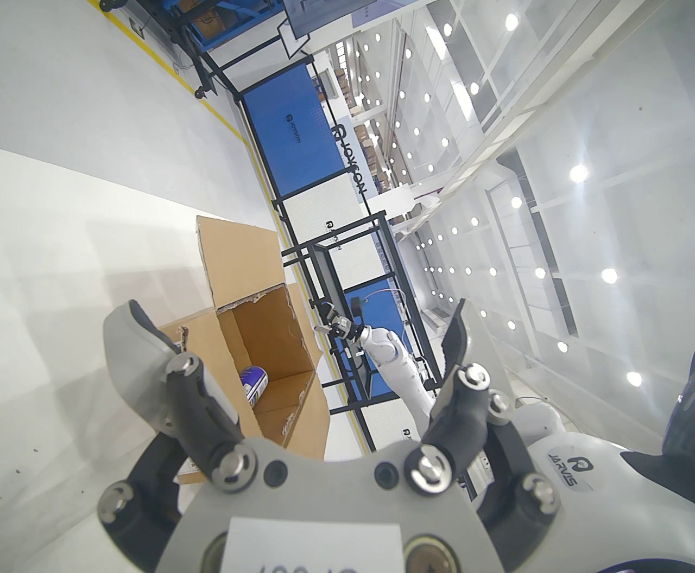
From where the camera stands, is the point at [260, 291] or the point at [590, 297] closer? -> The point at [260, 291]
Which is farther out, the box located at [259, 325] or the point at [107, 383]? -> The box located at [259, 325]
Relative to the camera, is the point at [549, 311] farther off than the point at [368, 422]? -> Yes
